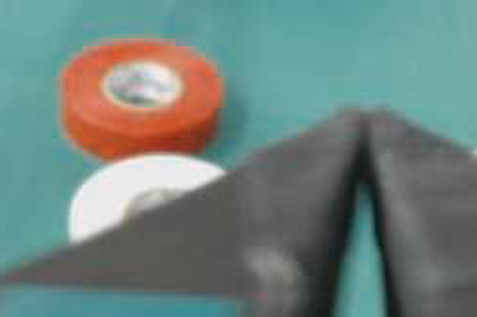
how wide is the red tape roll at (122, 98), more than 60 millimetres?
yep

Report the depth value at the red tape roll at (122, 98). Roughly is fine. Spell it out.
five hundred seventy-one millimetres

